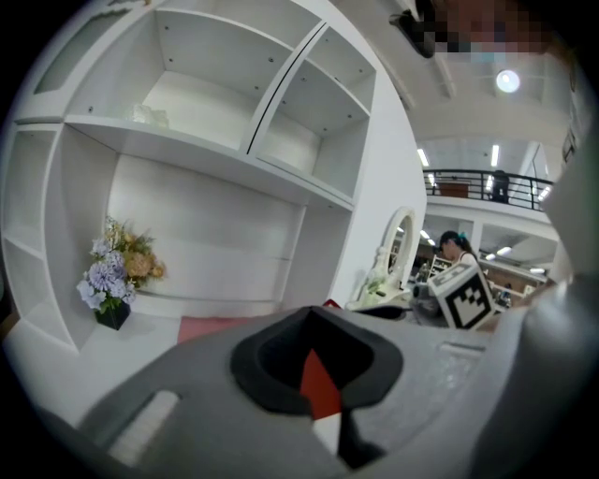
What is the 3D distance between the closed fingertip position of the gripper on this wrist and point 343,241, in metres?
0.323

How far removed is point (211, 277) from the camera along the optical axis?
1.455 ft

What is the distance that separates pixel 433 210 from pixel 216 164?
4990mm

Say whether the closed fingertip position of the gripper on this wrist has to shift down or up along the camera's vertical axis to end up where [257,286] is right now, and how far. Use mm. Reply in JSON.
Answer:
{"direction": "down", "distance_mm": 146}

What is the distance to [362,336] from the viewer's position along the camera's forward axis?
0.203ft

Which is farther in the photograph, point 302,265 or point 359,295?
point 359,295

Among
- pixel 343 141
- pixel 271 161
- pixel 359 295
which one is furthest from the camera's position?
pixel 359 295

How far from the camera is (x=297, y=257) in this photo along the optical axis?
58.3cm

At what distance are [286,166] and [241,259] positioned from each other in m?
0.379

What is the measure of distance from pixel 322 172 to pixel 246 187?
0.938 ft

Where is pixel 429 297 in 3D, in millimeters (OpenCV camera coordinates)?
(174, 83, 150)

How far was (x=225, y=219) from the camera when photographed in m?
0.436

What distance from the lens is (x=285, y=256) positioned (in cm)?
59.4

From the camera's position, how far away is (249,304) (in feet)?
1.795

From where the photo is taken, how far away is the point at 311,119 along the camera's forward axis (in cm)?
43.6

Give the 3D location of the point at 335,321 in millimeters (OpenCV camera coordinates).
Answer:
(21, 55, 85)

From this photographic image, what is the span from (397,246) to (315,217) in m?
1.348

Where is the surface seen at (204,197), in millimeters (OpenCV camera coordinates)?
(-315, -130, 385)

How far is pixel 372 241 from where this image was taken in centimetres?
99.1

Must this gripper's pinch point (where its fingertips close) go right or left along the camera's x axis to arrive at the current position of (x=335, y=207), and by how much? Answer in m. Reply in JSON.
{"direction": "right", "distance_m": 0.083}

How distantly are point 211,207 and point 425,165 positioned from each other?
5937 millimetres

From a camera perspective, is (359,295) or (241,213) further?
(359,295)

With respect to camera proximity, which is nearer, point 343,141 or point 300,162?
point 343,141

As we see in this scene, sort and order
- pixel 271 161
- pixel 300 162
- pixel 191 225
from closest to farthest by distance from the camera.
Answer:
pixel 271 161, pixel 191 225, pixel 300 162

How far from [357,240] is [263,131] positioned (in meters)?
0.803

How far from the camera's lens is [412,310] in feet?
0.524

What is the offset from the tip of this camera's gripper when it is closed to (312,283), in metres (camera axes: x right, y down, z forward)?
(0.021, 0.108, 0.389)
